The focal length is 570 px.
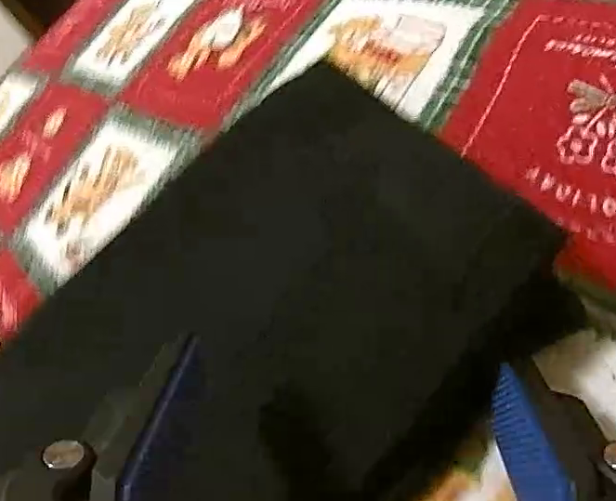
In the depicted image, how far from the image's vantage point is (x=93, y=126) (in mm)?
286

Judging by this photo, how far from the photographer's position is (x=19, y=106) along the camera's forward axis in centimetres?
35.0

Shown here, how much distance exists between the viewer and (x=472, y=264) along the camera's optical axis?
0.401 feet

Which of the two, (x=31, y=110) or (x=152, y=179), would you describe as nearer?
(x=152, y=179)

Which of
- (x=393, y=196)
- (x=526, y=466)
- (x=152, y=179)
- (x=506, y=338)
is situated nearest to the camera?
(x=526, y=466)

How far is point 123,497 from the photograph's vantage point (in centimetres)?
7.3

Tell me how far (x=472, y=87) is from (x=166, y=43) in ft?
0.634

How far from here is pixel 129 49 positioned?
0.317 metres

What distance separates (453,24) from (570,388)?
13.6 centimetres

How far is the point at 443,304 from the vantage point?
4.78 inches

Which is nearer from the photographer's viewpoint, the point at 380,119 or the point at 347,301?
the point at 347,301

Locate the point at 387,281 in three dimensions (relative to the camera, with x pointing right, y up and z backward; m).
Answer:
(0.018, -0.007, -0.131)

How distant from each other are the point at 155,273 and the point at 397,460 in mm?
92

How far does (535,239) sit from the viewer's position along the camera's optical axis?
117mm

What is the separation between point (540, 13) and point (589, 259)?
9.7 cm

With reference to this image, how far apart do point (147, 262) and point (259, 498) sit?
0.083 meters

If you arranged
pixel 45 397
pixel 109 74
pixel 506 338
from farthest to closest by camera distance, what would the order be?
pixel 109 74, pixel 45 397, pixel 506 338

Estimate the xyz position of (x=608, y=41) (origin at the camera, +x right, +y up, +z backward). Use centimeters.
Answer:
(9.2, 6.3, -14.9)

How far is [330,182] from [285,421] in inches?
2.56

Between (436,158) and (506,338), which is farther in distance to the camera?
(436,158)

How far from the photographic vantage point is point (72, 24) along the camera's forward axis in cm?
38.0

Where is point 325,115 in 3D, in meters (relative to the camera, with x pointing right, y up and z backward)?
(0.005, 0.041, -0.171)

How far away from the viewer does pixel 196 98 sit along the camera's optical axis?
0.249 meters
